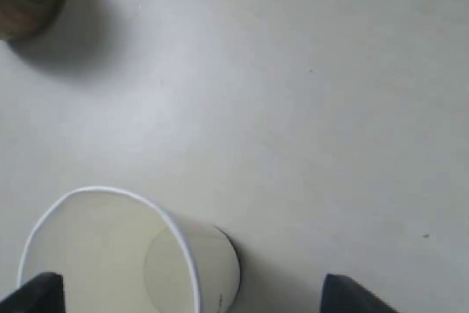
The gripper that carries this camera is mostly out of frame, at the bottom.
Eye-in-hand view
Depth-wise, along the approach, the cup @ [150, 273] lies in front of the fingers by 9.8 cm.
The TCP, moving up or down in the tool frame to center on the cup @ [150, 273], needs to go 5.0 cm down.
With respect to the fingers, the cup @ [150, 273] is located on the left.
